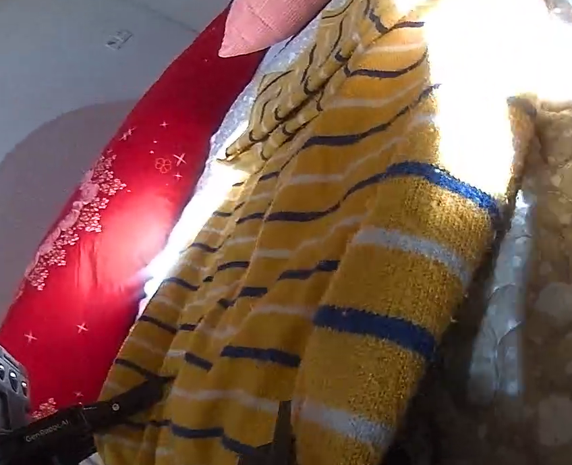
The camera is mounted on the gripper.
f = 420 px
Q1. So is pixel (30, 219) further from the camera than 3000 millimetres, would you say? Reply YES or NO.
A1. NO

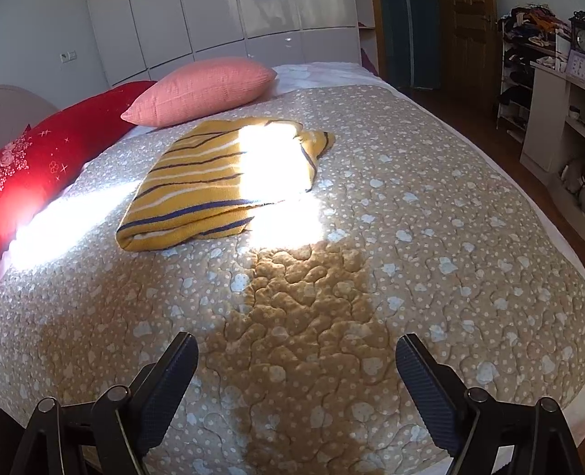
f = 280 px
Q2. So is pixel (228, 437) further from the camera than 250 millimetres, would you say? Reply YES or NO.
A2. NO

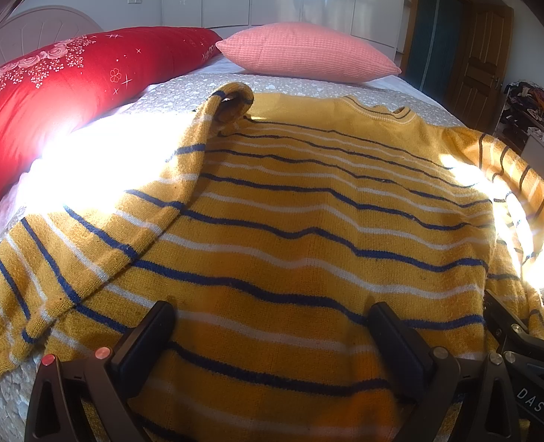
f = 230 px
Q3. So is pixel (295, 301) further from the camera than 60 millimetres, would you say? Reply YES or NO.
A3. YES

